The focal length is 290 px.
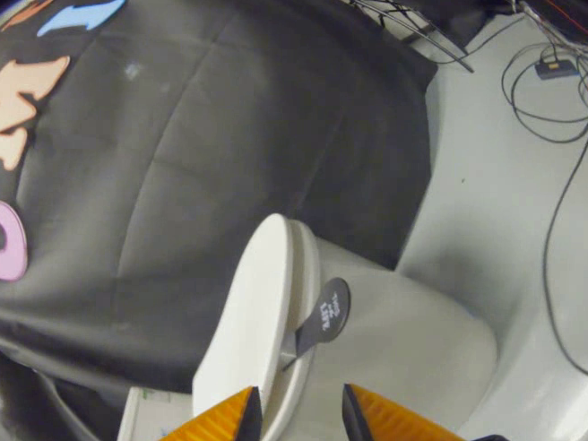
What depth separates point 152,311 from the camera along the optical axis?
1.913 ft

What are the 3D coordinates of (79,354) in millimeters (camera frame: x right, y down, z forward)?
(-592, 377, 528)

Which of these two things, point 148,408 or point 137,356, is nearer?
point 148,408

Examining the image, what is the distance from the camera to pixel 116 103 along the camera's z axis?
1.584 ft

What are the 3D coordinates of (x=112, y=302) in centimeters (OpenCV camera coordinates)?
(-43.6, 20.3, 56.0)

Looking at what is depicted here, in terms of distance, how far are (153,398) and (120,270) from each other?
0.329 m

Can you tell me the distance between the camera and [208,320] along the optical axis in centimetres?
61.1

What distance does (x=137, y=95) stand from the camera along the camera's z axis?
1.600ft

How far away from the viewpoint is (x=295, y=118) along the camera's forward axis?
0.555m

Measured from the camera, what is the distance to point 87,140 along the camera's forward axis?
1.583 ft

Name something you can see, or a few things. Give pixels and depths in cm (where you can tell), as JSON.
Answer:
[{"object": "white toilet", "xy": [413, 336]}, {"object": "black cloth wall", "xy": [225, 159], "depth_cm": 54.5}, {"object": "small dark box", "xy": [557, 68]}]

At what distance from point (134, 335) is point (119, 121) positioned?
0.574 metres

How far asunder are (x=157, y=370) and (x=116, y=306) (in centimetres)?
23.0

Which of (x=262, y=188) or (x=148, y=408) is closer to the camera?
(x=148, y=408)

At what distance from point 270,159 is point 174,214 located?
228 mm

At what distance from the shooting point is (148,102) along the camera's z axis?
49.6 cm

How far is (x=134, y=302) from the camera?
1.874 feet
